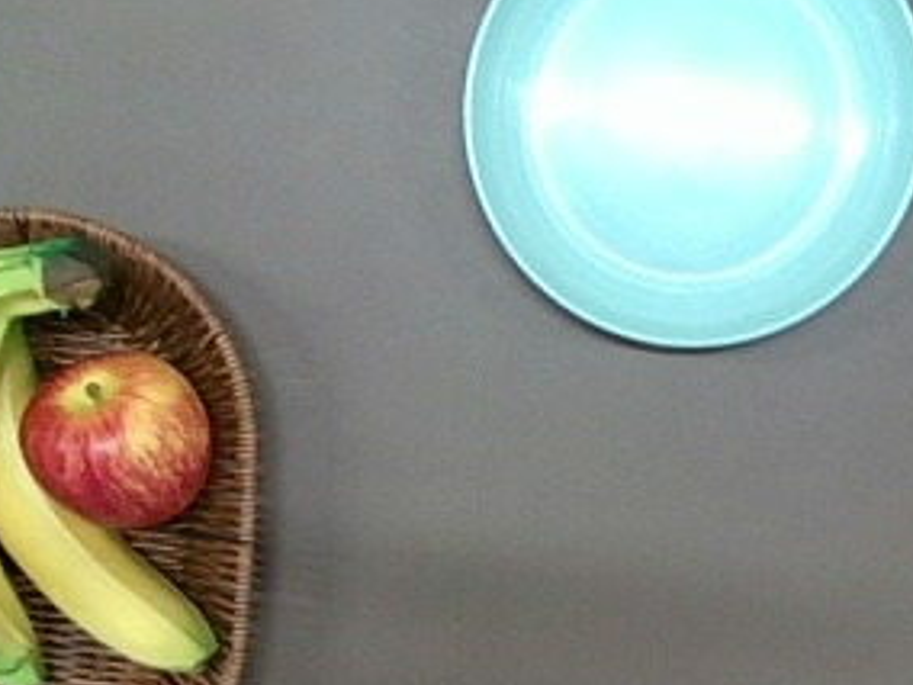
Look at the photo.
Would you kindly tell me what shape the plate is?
The plate is round.
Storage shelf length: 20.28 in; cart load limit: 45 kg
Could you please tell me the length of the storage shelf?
The storage shelf is 20.28 in long.
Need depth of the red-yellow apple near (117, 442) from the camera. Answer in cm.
51.1
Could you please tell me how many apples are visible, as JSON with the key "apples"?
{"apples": 1}
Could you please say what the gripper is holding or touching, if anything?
No gripper is visible in the photo, and nothing is seen being held or touched.
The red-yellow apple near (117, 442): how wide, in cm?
7.5
